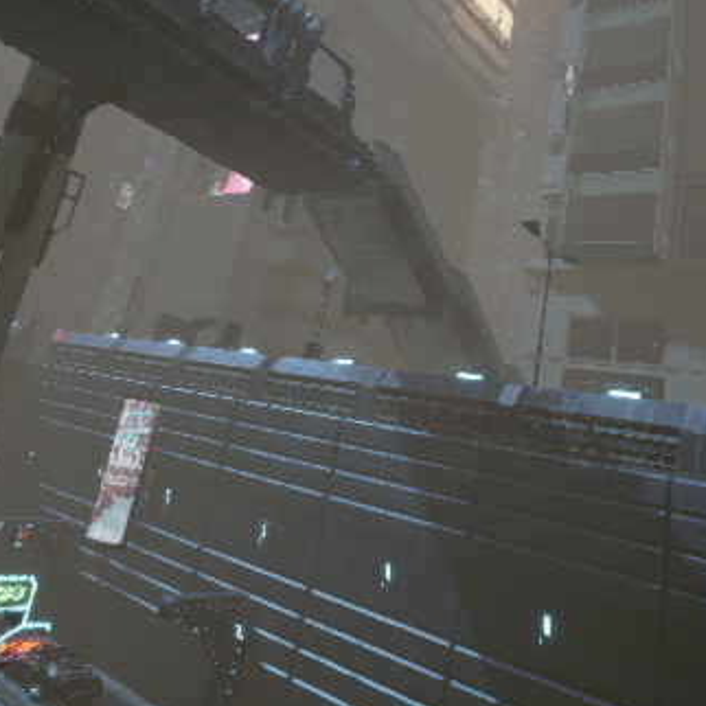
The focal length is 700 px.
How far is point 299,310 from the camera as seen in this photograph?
53.2 m

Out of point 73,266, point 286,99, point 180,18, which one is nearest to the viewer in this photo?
point 180,18

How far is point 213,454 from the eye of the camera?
3177cm

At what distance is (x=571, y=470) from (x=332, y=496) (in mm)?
9290

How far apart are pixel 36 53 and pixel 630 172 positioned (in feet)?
108

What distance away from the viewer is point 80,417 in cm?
3863

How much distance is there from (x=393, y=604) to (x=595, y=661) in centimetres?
677

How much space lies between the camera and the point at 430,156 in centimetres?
6656

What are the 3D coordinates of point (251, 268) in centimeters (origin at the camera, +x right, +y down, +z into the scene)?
(-762, -667, 5261)

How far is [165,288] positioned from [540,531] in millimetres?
40510

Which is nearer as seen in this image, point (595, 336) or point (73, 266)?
point (595, 336)

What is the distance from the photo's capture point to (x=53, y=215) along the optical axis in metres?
22.7

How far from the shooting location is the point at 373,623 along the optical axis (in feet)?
83.0

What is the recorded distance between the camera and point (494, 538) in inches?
923

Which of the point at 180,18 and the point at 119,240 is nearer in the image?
the point at 180,18

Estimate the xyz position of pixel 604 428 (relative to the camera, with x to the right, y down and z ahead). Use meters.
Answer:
(7.74, 2.13, 22.15)

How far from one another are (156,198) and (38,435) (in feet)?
92.3

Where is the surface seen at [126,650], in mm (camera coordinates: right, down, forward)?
(-9487, 12016, 32675)

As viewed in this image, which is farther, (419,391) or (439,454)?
(419,391)

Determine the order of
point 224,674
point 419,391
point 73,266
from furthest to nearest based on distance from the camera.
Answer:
point 73,266, point 224,674, point 419,391

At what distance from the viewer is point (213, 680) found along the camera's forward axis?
93.0ft

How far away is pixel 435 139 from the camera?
67.2 meters

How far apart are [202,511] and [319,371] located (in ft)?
25.6
